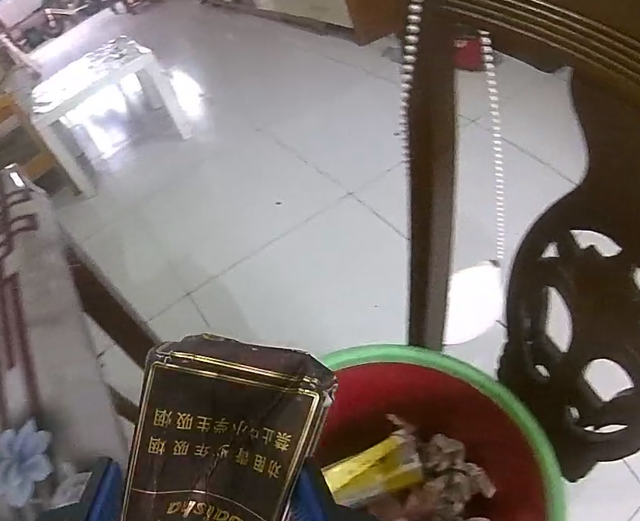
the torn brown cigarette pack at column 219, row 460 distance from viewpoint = 0.4 feet
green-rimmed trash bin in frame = yep
